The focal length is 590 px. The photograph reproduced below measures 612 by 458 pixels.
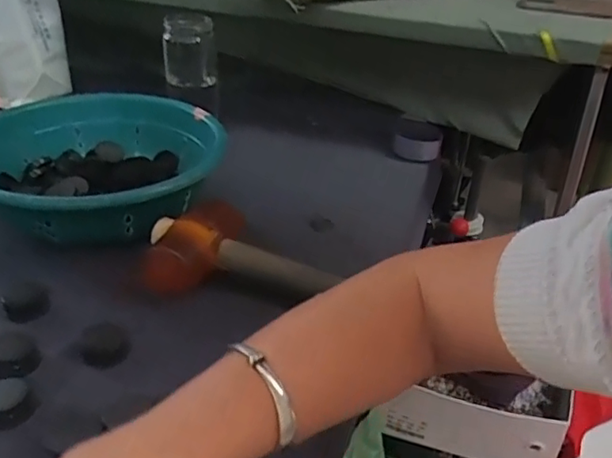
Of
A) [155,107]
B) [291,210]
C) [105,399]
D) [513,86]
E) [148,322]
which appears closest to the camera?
[105,399]

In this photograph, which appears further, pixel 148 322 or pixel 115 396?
pixel 148 322

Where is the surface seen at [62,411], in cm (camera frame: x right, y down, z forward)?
(-17.0, 12.8, 42.2)

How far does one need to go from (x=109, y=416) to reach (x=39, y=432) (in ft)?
0.143

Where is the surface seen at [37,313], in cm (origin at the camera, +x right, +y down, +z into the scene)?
(-23.0, 7.3, 51.7)

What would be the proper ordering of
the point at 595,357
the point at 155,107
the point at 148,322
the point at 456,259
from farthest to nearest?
the point at 155,107, the point at 148,322, the point at 456,259, the point at 595,357

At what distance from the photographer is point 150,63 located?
1.016m

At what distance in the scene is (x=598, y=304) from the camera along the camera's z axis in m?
0.237

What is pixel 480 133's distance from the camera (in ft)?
3.124

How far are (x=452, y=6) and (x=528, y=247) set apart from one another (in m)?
0.739

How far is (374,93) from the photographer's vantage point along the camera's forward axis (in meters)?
0.928

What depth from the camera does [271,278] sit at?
1.754 ft

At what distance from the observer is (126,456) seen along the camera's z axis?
256mm

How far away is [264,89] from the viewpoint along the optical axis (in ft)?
3.127

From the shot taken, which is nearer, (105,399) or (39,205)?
(105,399)

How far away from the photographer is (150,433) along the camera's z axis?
0.860 ft

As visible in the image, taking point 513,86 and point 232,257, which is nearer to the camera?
point 232,257

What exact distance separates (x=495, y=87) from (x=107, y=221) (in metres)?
0.565

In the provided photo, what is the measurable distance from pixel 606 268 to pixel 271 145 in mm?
701

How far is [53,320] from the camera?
511 millimetres

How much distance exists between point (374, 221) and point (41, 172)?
51.0 cm

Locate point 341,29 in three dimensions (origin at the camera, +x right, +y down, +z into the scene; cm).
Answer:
(4.9, -27.0, 78.7)

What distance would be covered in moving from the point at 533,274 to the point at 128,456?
0.197m
